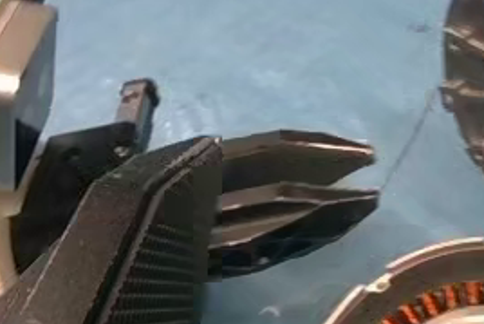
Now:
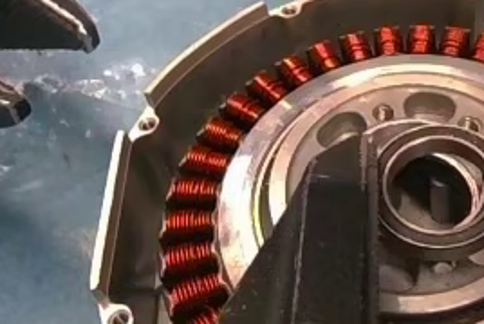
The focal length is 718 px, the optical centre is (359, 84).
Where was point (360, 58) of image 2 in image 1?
[434, 314]
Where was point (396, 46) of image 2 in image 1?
[456, 300]
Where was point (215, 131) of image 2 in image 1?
out of view
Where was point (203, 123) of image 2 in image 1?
out of view
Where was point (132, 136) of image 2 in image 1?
out of view
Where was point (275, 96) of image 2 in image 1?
out of view
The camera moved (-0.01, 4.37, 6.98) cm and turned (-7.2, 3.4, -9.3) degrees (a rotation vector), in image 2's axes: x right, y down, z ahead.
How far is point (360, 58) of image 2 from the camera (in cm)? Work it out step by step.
Match in image 1: (434, 314)
Lens distortion: small
Corrected for the turn = (434, 314) rotated by (7.2, -3.4, 9.3) degrees = (360, 223)
Shift in y = 223 - 58 = 165 px
Pixels from centre = 223 - 84 = 139 px
Depth = (focal length * move down - pixels from centre * move ahead) / shift = (718 * 4.37 - 139 * 6.98) / 165 = (3137.66 - 970.22) / 165 = 2167.44 / 165 = 13.1 cm
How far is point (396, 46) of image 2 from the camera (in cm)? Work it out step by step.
Match in image 1: (456, 300)
Lens distortion: small
Corrected for the turn = (456, 300) rotated by (7.2, -3.4, 9.3) degrees = (383, 213)
Shift in y = 213 - 46 = 167 px
Pixels from centre = 213 - 84 = 129 px
Depth = (focal length * move down - pixels from centre * move ahead) / shift = (718 * 4.37 - 129 * 6.98) / 167 = (3137.66 - 900.42) / 167 = 2237.24 / 167 = 13.4 cm
